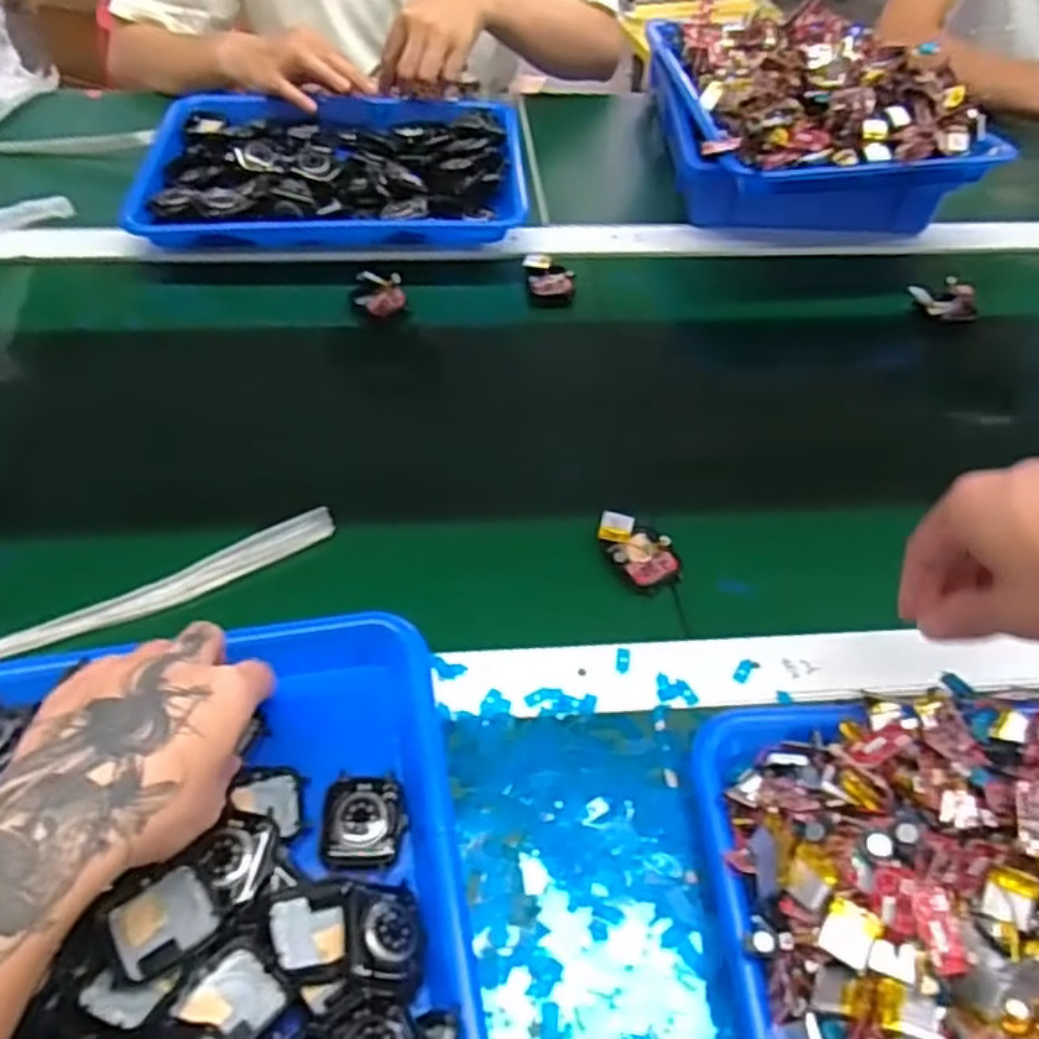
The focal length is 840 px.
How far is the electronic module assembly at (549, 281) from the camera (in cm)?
70.4
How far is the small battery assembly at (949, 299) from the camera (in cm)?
69.8
